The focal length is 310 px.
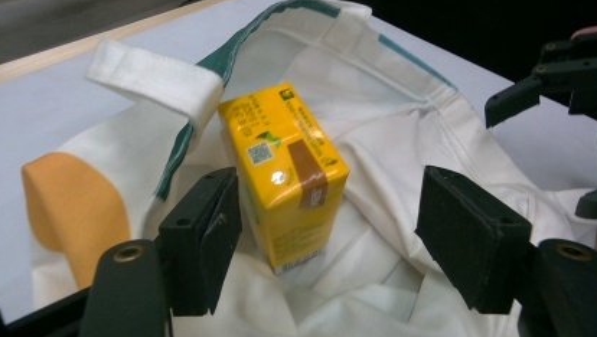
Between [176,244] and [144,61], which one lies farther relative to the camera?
[144,61]

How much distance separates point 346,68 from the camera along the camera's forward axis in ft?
0.915

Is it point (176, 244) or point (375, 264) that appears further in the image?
point (375, 264)

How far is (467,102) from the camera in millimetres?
274

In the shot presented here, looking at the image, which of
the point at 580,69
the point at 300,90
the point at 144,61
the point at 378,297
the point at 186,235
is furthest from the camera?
the point at 300,90

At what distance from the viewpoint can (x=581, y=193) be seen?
0.207 m

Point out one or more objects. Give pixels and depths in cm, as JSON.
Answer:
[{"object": "yellow drink carton", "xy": [287, 185], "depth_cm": 13.2}]

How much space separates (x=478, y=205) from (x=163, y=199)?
0.095 meters

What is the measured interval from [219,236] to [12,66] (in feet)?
1.256

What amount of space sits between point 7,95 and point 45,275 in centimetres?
19.1

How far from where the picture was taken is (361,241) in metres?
0.233

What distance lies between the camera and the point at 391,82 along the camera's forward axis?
11.36 inches

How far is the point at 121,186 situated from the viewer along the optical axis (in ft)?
0.547

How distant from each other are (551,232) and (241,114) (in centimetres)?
18.9

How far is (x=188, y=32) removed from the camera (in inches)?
14.95

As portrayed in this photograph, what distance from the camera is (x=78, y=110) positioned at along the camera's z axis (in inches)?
11.03

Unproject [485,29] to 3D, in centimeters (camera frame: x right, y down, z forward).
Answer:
(34.5, -25.8, 57.3)

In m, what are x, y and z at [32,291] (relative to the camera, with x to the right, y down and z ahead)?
(-0.160, 0.074, 0.187)
